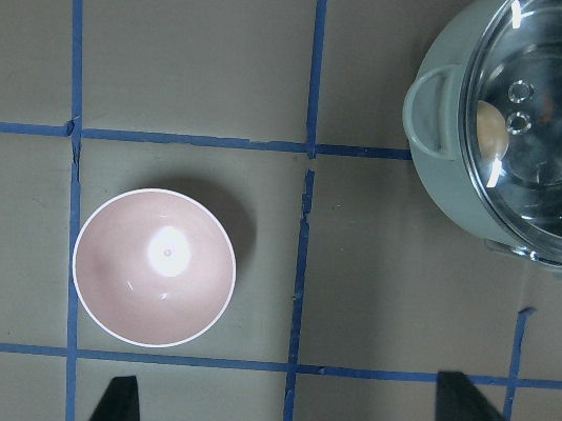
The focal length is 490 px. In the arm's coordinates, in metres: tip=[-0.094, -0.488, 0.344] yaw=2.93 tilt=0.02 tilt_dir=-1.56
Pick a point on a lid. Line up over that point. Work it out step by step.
Lid: pixel (520, 94)
Going straight down, the gripper lands at: (262, 235)
Offset right in the picture ≈ 0.235 m
Offset up in the picture ≈ 0.133 m
Picture right, in the arm's axes = (cos(yaw), sin(yaw)) = (cos(2.93), sin(2.93)) = (-0.978, 0.210)
Picture up, in the arm's axes = (-sin(yaw), cos(yaw)) = (-0.210, -0.978)
Move = offset right × picture right + offset up × picture up = 0.235 × (-0.978, 0.210) + 0.133 × (-0.210, -0.978) = (-0.258, -0.081) m
Goal = tip + move = (-0.094, -0.488) + (-0.258, -0.081) = (-0.352, -0.569) m
Distance to move = √((-0.258)² + (-0.081)²) = 0.270 m
Lined up already (within 0.02 m)? 0.270 ≥ 0.02, so no
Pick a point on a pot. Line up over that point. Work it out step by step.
Pot: pixel (492, 109)
Going straight down, the gripper lands at: (262, 235)
Offset right in the picture ≈ 0.196 m
Offset up in the picture ≈ 0.117 m
Picture right, in the arm's axes = (cos(yaw), sin(yaw)) = (cos(2.93), sin(2.93)) = (-0.978, 0.210)
Picture up, in the arm's axes = (-sin(yaw), cos(yaw)) = (-0.210, -0.978)
Move = offset right × picture right + offset up × picture up = 0.196 × (-0.978, 0.210) + 0.117 × (-0.210, -0.978) = (-0.216, -0.073) m
Goal = tip + move = (-0.094, -0.488) + (-0.216, -0.073) = (-0.310, -0.561) m
Distance to move = √((-0.216)² + (-0.073)²) = 0.228 m
Lined up already (within 0.02 m)? 0.228 ≥ 0.02, so no
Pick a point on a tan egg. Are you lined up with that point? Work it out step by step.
Tan egg: pixel (492, 131)
Going straight down, the gripper lands at: (262, 235)
Offset right in the picture ≈ 0.195 m
Offset up in the picture ≈ 0.098 m
Picture right, in the arm's axes = (cos(yaw), sin(yaw)) = (cos(2.93), sin(2.93)) = (-0.978, 0.210)
Picture up, in the arm's axes = (-sin(yaw), cos(yaw)) = (-0.210, -0.978)
Move = offset right × picture right + offset up × picture up = 0.195 × (-0.978, 0.210) + 0.098 × (-0.210, -0.978) = (-0.211, -0.055) m
Goal = tip + move = (-0.094, -0.488) + (-0.211, -0.055) = (-0.305, -0.543) m
Distance to move = √((-0.211)² + (-0.055)²) = 0.218 m
Lined up (within 0.02 m)? 0.218 ≥ 0.02, so no
